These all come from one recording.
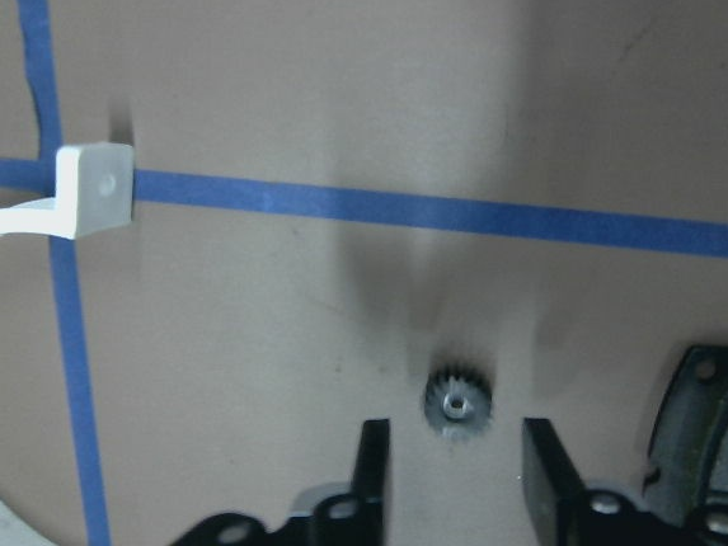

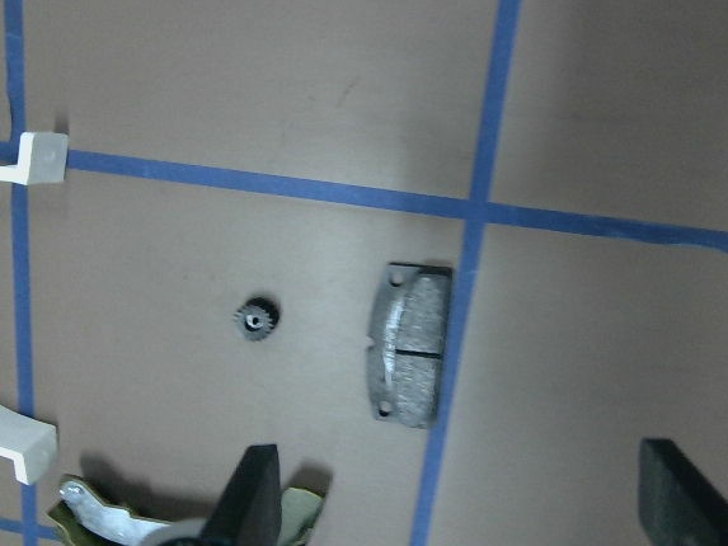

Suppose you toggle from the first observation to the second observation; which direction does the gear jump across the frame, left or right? left
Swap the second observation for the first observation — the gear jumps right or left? right
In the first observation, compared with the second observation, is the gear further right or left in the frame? right
